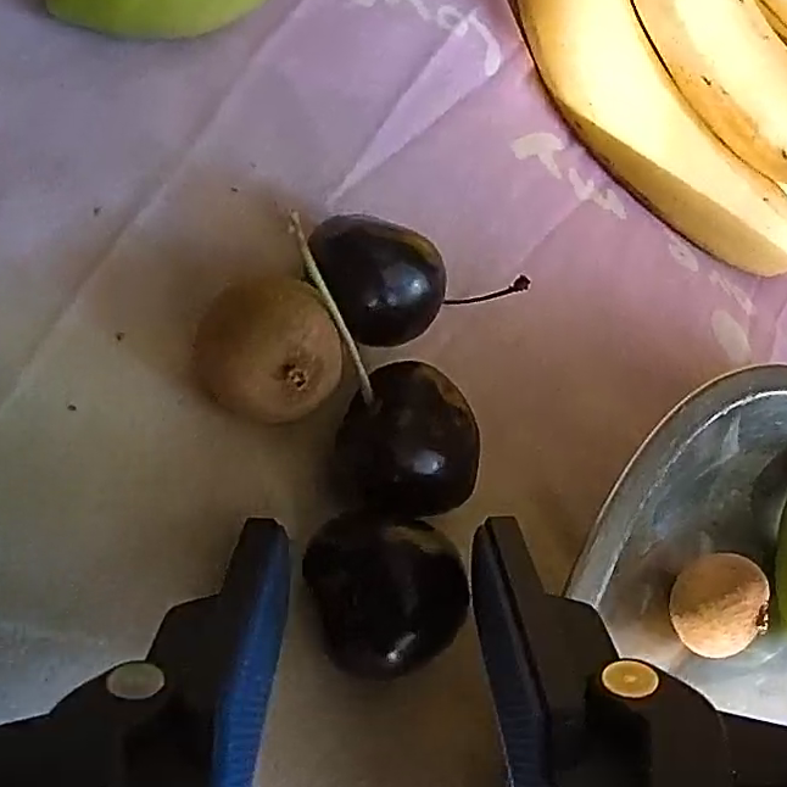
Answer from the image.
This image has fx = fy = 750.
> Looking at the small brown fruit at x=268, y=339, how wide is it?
0.025m
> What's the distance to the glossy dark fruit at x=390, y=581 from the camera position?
0.115m
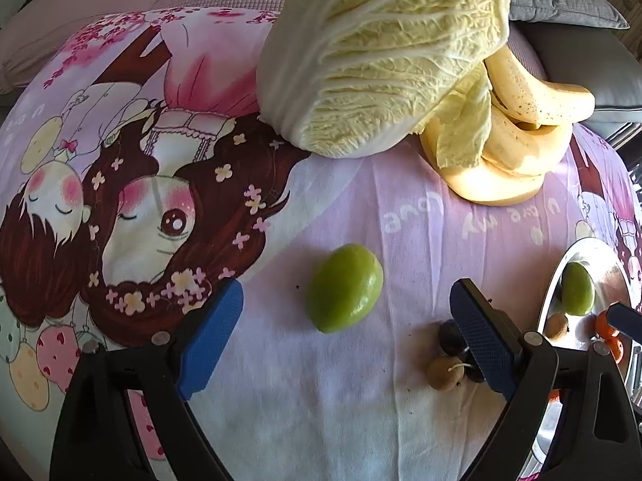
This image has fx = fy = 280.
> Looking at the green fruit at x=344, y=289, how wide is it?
0.051m
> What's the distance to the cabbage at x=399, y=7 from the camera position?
0.077m
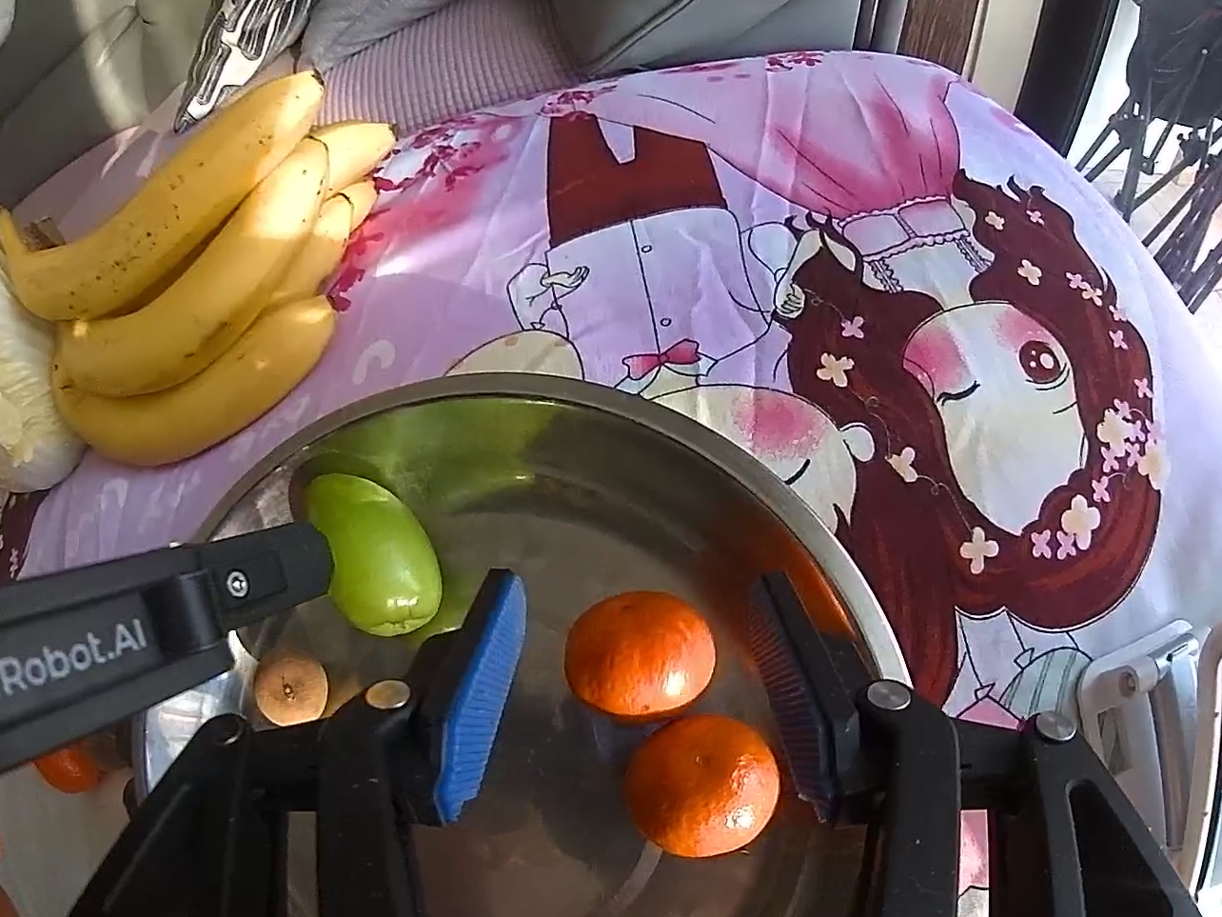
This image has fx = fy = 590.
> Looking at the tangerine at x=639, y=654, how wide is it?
0.037m
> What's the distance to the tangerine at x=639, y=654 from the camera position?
0.130m
